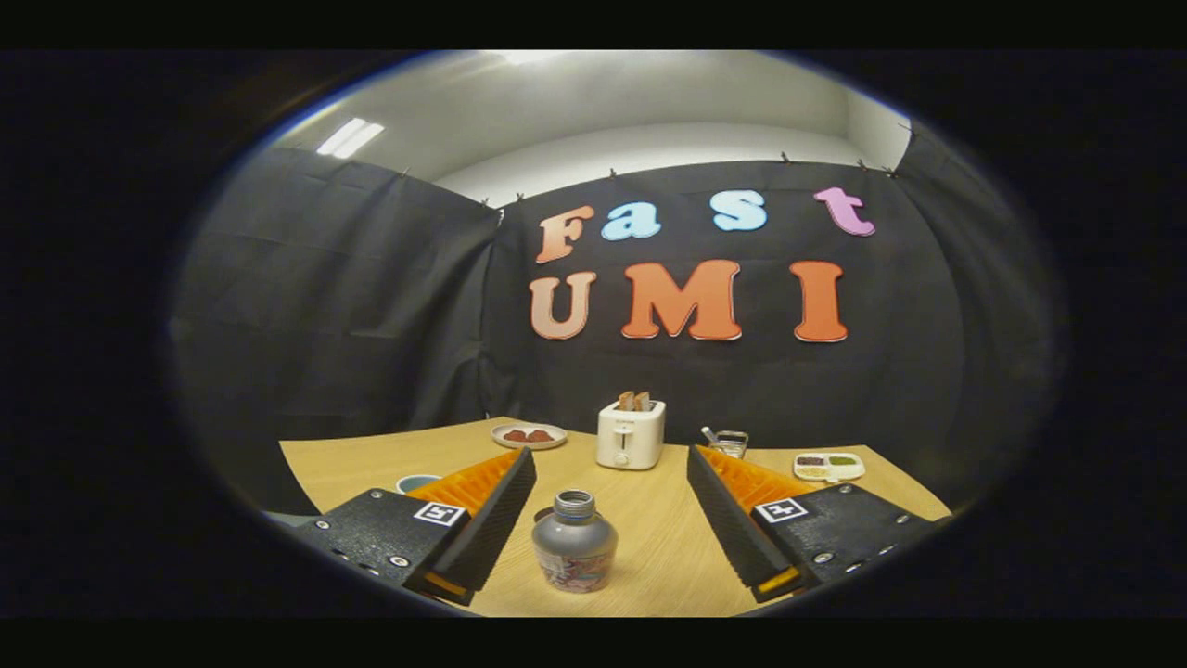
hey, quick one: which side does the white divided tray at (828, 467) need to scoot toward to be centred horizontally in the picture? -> left
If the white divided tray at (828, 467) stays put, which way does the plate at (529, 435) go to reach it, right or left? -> right
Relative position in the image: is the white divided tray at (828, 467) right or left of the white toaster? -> right
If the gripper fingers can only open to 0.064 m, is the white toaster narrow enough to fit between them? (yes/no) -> no
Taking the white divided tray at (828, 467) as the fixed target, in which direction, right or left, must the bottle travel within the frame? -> right
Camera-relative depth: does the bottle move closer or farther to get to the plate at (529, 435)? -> farther
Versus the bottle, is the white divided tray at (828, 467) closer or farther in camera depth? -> farther
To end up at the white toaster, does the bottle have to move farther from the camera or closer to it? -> farther
